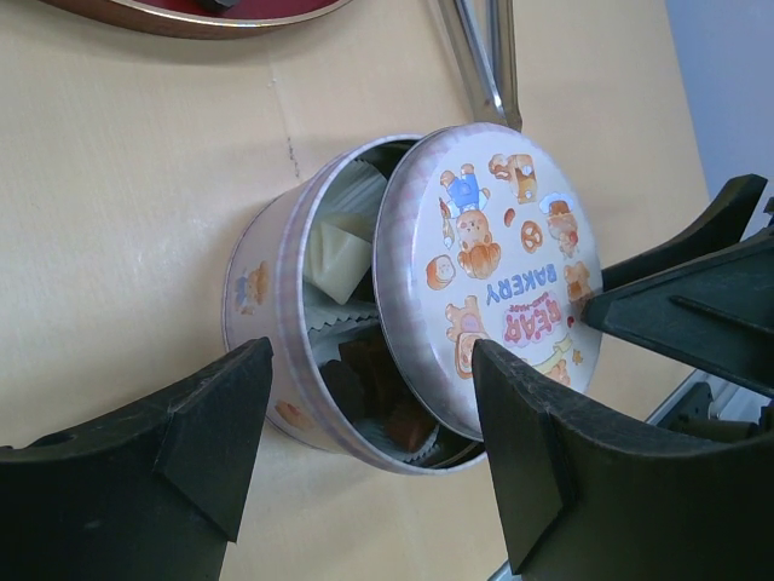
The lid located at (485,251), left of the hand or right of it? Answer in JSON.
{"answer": "right"}
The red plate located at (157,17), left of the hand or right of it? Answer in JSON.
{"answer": "left"}
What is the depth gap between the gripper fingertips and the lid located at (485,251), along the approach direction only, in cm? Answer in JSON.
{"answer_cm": 4.6}
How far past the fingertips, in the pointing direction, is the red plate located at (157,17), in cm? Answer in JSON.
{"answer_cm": 10.6}
